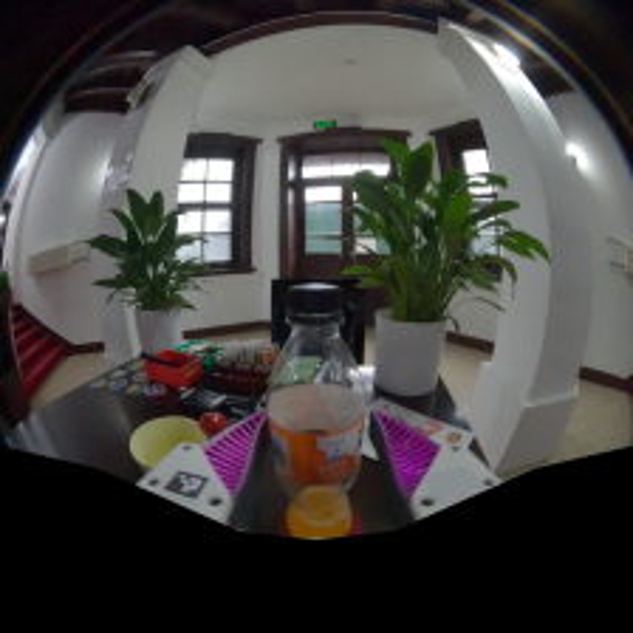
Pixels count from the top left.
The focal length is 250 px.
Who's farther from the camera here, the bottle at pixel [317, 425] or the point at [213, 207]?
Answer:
The point at [213, 207].
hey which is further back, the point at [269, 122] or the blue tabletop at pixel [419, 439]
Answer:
Not visible.
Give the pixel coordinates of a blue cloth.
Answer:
Not in view.
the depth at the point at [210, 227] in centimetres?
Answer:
About 375 cm.
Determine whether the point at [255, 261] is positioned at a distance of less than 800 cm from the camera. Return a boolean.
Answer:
True
